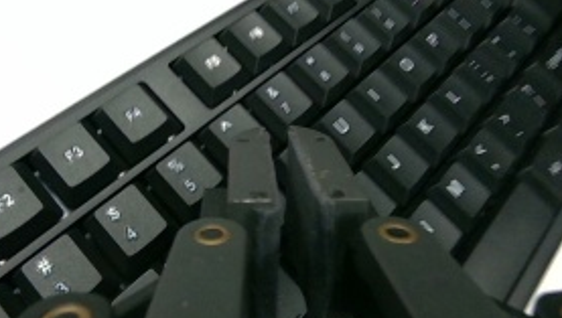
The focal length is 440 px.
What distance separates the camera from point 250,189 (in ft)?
0.256

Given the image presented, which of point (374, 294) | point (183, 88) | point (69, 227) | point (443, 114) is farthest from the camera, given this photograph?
point (443, 114)

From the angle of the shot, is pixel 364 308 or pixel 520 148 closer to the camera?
pixel 364 308

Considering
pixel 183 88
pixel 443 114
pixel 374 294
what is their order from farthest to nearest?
1. pixel 443 114
2. pixel 183 88
3. pixel 374 294

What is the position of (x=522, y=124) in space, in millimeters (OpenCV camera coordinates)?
(82, -12, 158)

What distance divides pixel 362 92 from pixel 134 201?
0.078 meters

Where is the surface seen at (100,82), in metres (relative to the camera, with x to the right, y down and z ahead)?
(-0.060, -0.025, 0.139)

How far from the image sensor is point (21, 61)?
0.133 meters

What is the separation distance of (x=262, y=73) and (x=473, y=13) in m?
0.094

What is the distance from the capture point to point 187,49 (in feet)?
0.423

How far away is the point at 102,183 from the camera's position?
107 millimetres

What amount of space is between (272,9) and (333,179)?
82mm

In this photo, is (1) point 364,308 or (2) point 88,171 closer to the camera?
(1) point 364,308

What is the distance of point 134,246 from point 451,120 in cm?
10.6

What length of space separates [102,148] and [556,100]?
161mm

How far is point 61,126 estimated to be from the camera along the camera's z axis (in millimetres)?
108

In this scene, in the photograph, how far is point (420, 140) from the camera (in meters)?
0.141

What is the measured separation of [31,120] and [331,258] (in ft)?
0.334

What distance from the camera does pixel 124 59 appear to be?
0.145 meters

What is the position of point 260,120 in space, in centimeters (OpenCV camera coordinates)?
(-0.6, -1.1, 13.0)

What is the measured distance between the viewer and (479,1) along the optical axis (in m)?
0.179

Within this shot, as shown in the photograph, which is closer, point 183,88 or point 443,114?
point 183,88

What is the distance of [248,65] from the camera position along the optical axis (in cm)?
13.4
